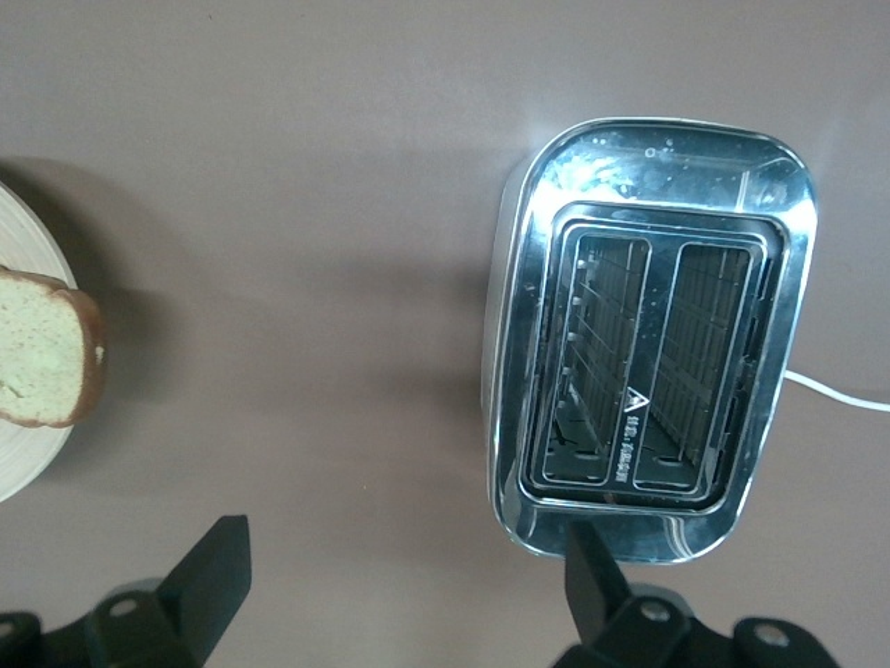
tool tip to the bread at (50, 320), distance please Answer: Approximately 39.9 cm.
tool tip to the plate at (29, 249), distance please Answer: Approximately 44.9 cm.
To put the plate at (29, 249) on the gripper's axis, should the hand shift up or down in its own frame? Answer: Up.
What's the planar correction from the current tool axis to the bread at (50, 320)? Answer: Left: 29.8 cm; up: 4.2 cm.
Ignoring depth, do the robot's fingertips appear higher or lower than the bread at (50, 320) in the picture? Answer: Lower.
